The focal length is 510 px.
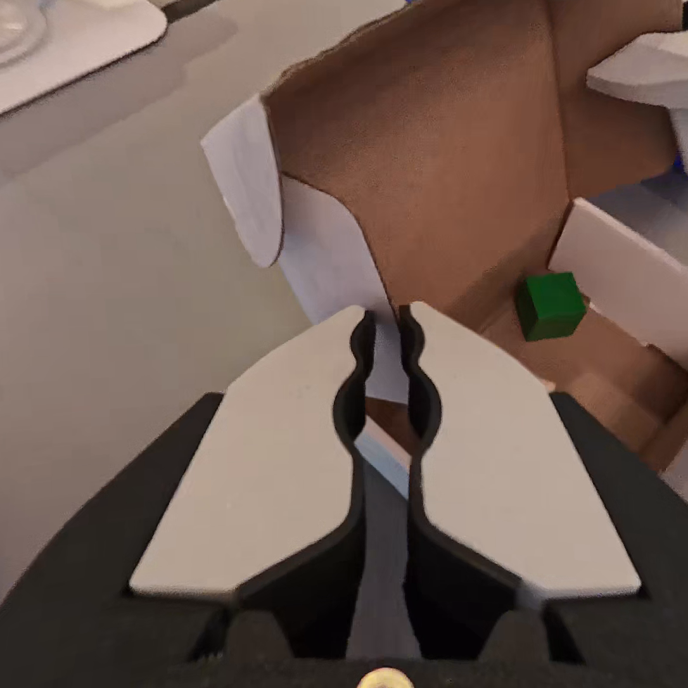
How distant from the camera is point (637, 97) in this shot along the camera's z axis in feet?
0.580

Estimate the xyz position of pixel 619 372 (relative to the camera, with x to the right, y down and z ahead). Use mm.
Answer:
(140, 14, 245)

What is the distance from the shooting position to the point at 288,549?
0.223 ft

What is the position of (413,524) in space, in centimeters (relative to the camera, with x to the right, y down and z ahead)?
(1.0, 2.6, 7.2)

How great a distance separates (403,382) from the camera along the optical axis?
15.0 cm

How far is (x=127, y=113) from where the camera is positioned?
0.372m

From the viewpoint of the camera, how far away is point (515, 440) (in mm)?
82

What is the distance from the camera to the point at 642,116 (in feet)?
0.632

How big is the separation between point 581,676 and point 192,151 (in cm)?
36.2

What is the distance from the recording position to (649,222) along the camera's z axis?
29.7cm

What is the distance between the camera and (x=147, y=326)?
287mm

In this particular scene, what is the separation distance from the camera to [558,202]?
0.229 m

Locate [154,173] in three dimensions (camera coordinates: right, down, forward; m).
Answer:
(-0.119, -0.109, 0.342)
